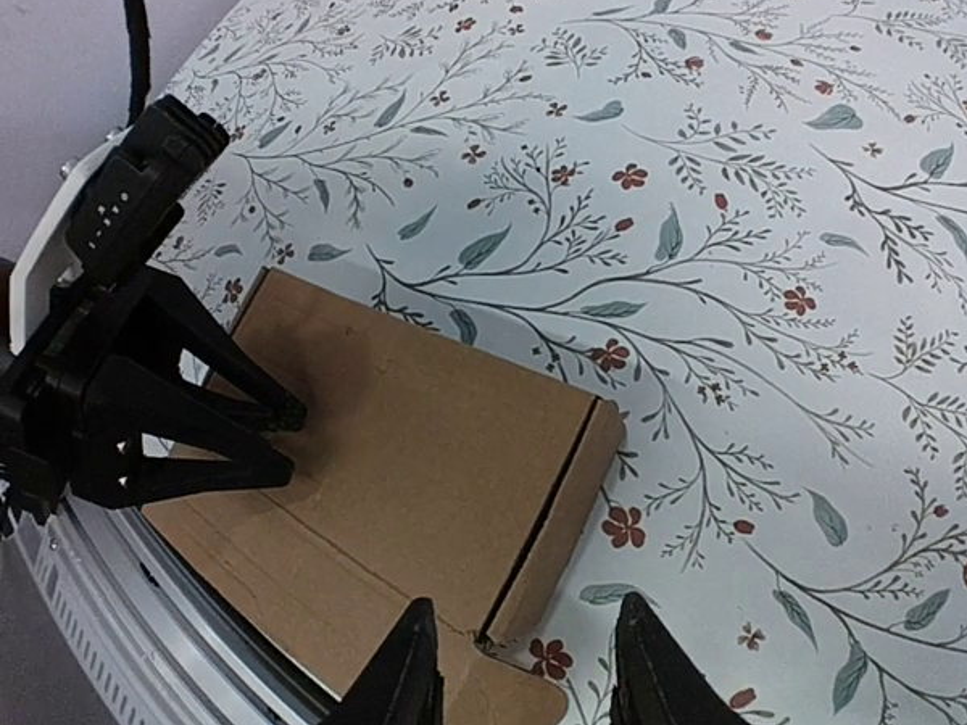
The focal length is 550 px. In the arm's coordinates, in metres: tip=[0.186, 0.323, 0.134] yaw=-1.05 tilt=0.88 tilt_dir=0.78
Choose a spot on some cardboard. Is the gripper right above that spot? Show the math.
Cardboard: at (453, 464)
Where the gripper would land: (615, 584)
Error right in the picture: about -0.048 m
Error up in the picture: about 0.045 m
Picture right, in the arm's axes = (cos(yaw), sin(yaw)) = (cos(-1.05), sin(-1.05)) = (0.498, -0.867)
Picture up, in the arm's axes = (-sin(yaw), cos(yaw)) = (0.867, 0.498)
Move = error right * picture right + error up * picture up = -0.048 * (0.498, -0.867) + 0.045 * (0.867, 0.498) = (0.015, 0.064) m
New position = tip + move = (0.186, 0.323) + (0.015, 0.064) = (0.201, 0.387) m
Distance to move = sqrt(0.015^2 + 0.064^2) = 0.066 m
Lined up (within 0.02 m)? 0.066 >= 0.02, so no
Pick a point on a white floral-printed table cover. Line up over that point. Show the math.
White floral-printed table cover: at (714, 187)
Where the gripper would land: (615, 584)
Error right in the picture: about 0.064 m
Error up in the picture: about 0.176 m
Picture right, in the arm's axes = (cos(yaw), sin(yaw)) = (cos(-1.05), sin(-1.05)) = (0.498, -0.867)
Picture up, in the arm's axes = (-sin(yaw), cos(yaw)) = (0.867, 0.498)
Move = error right * picture right + error up * picture up = 0.064 * (0.498, -0.867) + 0.176 * (0.867, 0.498) = (0.184, 0.032) m
New position = tip + move = (0.186, 0.323) + (0.184, 0.032) = (0.370, 0.355) m
Distance to move = sqrt(0.184^2 + 0.032^2) = 0.187 m
Already lined up (within 0.02 m)? 0.187 >= 0.02, so no
